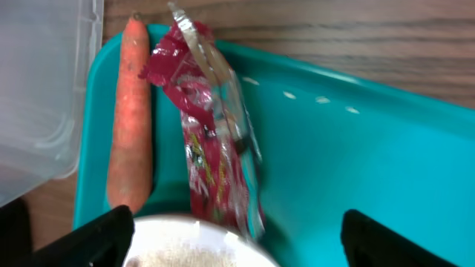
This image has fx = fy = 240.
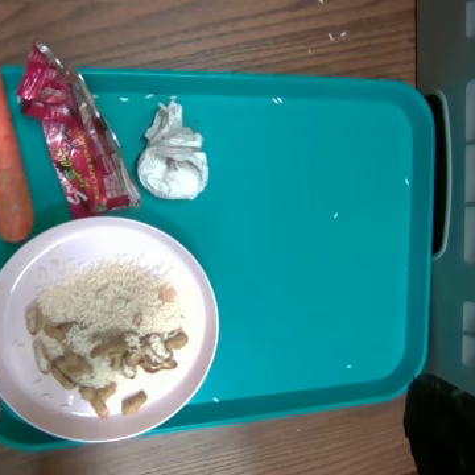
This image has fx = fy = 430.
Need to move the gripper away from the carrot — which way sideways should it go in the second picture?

right

